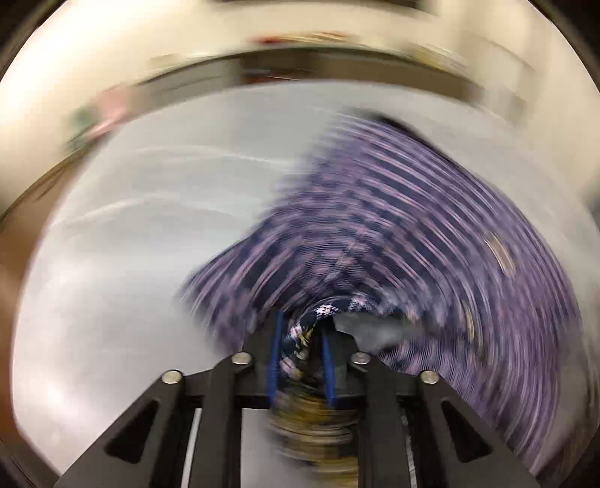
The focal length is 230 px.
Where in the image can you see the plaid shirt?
[394,233]

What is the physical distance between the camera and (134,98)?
100.7cm

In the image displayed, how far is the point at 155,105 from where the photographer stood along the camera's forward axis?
1.107 meters

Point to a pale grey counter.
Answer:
[131, 244]

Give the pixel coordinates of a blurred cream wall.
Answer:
(113, 56)
